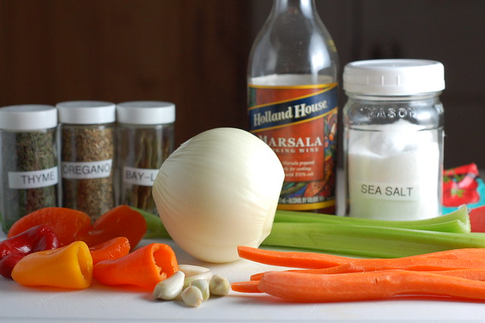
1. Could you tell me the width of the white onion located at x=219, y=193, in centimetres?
about 9.0 cm
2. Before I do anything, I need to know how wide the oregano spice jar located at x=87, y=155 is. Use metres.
about 0.040 m
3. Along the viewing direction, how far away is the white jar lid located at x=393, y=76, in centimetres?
about 75.8 cm
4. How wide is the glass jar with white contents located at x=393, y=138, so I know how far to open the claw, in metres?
about 0.073 m
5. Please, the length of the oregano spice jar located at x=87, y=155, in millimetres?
about 90 mm
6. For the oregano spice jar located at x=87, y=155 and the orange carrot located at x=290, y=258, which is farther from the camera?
the oregano spice jar
